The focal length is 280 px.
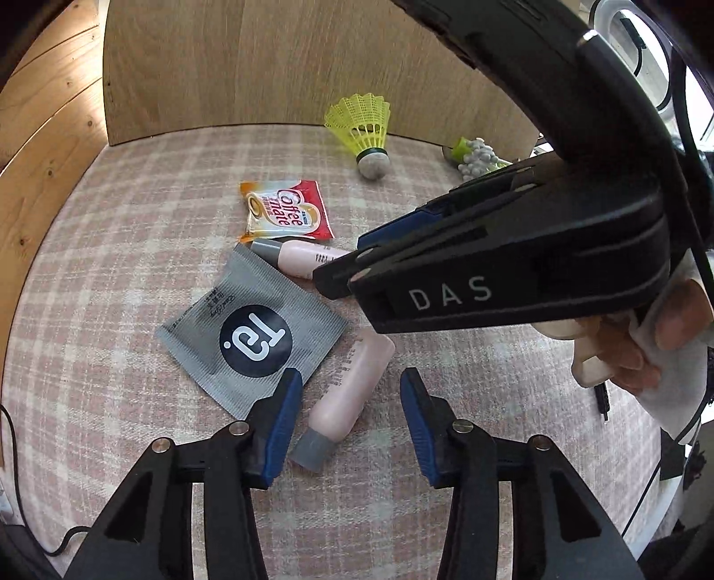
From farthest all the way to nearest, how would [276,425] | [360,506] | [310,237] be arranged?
[310,237] > [360,506] > [276,425]

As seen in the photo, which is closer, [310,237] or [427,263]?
[427,263]

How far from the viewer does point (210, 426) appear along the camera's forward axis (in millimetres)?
109

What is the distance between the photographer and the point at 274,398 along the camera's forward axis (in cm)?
9.6

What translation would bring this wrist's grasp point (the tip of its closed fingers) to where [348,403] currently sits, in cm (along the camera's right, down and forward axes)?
(-0.1, 0.8, -1.9)

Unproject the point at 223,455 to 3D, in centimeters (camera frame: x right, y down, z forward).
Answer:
(-3.7, 4.4, 6.4)

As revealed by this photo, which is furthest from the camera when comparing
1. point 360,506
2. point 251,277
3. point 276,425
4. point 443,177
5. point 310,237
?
point 443,177

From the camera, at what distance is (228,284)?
0.405 ft

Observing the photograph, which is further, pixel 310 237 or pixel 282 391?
pixel 310 237

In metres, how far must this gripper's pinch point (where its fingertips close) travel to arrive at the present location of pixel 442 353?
0.057

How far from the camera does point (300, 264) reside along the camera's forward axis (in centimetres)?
14.1

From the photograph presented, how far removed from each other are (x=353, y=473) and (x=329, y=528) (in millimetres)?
32

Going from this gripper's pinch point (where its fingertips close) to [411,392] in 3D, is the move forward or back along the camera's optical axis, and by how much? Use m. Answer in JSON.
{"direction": "back", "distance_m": 0.033}

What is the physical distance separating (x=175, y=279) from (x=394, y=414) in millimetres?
146

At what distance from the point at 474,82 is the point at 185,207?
0.316 m

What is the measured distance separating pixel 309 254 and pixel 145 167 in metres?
0.202

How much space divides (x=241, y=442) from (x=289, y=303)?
3.29 inches

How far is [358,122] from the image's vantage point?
194mm

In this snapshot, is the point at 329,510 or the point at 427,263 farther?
the point at 329,510

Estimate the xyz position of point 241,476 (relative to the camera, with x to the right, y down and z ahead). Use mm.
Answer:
(-30, 47, 59)

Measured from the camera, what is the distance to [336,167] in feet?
0.703

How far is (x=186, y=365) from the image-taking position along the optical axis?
0.114m

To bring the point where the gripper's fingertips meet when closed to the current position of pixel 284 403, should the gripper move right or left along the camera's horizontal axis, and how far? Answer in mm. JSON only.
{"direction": "left", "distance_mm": 24}

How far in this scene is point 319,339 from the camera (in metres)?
0.139

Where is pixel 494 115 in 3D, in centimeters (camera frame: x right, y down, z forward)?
(17.1, -22.7, 24.0)

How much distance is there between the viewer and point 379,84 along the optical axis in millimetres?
214

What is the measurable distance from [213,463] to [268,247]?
0.369 feet
